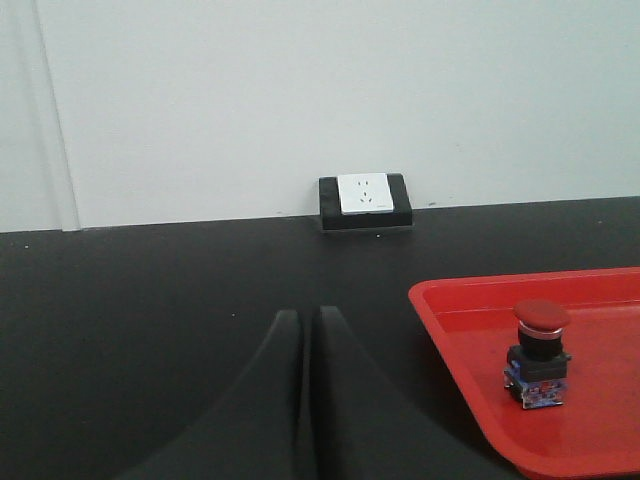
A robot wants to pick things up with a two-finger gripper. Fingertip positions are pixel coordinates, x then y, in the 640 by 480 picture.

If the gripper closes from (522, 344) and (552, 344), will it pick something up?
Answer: No

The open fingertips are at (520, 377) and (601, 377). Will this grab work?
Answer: No

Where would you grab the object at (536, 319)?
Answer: [[501, 344], [573, 343]]

